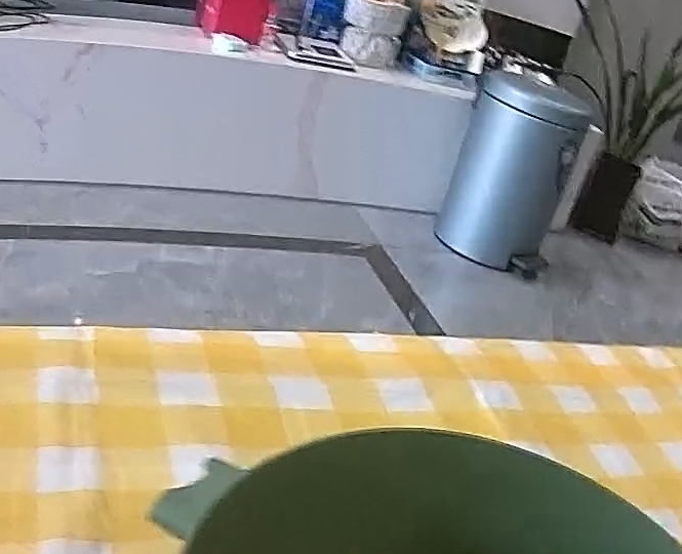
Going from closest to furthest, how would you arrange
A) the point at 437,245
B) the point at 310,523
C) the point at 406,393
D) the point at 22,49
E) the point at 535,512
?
the point at 310,523, the point at 535,512, the point at 406,393, the point at 22,49, the point at 437,245

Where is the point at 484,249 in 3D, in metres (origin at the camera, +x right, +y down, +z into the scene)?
(0.311, -0.063, 1.653)

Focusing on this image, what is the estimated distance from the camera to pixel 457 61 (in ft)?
5.918

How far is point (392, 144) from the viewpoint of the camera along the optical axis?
1705 millimetres

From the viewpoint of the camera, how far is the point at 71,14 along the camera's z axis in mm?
1550

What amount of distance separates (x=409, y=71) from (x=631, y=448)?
1467 mm

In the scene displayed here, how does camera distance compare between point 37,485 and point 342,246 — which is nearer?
point 37,485

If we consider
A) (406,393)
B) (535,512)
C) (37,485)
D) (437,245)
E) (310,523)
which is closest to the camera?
(310,523)

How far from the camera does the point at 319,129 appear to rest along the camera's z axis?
1635 mm

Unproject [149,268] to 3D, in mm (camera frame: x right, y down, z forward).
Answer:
(-330, -21, 1299)

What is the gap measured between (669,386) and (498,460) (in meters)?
0.317

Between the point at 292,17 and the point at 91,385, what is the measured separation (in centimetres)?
153.2

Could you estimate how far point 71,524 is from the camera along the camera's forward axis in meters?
0.289

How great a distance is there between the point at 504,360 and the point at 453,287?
1042 mm

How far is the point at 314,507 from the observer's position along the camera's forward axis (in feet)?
0.823

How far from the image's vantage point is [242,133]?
1.586 m

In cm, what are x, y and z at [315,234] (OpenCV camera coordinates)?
(-5.3, -8.8, 157.6)

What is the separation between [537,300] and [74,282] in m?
0.940

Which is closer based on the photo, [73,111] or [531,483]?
[531,483]

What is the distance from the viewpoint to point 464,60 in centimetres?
180.6

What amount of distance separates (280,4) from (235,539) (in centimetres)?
168.4

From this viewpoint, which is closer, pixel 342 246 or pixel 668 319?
pixel 342 246

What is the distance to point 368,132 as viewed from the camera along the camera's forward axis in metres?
1.673
